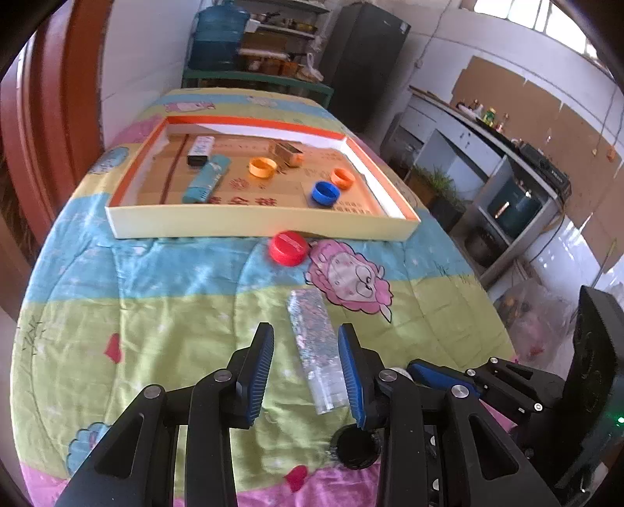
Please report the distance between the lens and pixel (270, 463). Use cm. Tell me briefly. Maybe 9.8 cm.
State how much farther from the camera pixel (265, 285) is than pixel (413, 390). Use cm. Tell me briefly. Just about 10.5 cm.
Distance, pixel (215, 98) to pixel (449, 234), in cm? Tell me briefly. Roughly 132.3 cm.
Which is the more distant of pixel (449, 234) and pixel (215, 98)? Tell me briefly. Pixel (449, 234), by depth.
